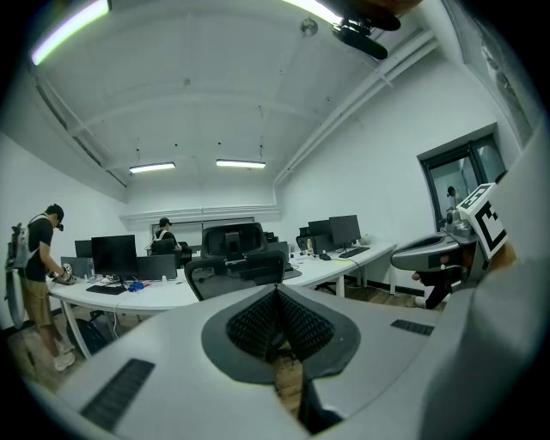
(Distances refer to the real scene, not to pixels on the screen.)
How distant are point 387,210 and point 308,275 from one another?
1.643 metres

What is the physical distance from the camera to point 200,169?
379.1cm

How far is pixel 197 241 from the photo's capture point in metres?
4.082

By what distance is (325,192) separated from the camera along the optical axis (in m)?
2.772

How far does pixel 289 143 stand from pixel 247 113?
152.2cm

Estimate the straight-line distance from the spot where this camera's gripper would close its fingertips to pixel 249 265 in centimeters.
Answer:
54.7

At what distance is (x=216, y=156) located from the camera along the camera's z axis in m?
3.361

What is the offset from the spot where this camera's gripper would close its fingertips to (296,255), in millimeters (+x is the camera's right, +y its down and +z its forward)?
(301, 445, 1668)

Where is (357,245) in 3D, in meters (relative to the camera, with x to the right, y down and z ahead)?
(1.292, 0.390, 1.806)

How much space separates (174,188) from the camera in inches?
140.09

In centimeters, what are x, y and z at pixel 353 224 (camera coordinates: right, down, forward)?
(117.5, 6.5, 176.7)

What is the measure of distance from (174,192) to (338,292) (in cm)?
487.0

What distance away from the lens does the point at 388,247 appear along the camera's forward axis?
1.317 meters

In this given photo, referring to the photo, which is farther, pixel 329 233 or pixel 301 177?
pixel 301 177

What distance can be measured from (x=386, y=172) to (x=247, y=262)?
2.225m

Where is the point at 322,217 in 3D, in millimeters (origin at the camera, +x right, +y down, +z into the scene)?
(1102, -59, 2892)

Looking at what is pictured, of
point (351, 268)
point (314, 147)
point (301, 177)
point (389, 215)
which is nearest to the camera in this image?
point (351, 268)

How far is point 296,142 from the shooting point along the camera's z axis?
332.5 centimetres

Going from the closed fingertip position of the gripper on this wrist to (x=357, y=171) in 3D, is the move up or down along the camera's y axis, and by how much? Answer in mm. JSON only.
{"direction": "up", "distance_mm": 919}

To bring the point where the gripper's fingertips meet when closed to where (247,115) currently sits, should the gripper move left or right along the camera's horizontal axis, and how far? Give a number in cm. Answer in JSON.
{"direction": "left", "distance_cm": 59.7}

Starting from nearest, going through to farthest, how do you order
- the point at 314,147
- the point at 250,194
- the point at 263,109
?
the point at 263,109, the point at 314,147, the point at 250,194

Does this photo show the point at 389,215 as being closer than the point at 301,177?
Yes

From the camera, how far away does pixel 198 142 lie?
2.741m

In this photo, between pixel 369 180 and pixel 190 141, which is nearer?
pixel 369 180

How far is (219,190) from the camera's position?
411.2 cm

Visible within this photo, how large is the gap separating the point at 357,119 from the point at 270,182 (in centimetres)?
345.5

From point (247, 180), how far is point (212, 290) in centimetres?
431.6
